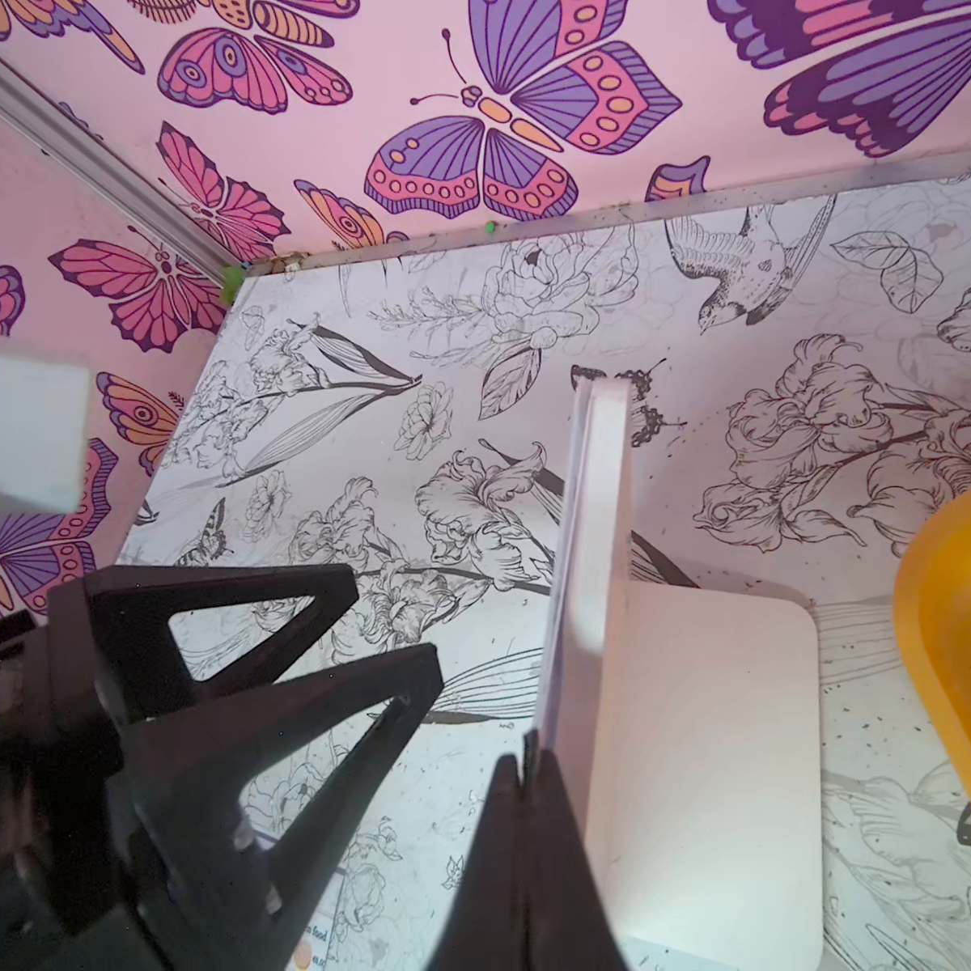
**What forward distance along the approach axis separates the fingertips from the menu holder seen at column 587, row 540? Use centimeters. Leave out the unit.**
3

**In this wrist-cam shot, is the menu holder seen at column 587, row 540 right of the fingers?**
yes

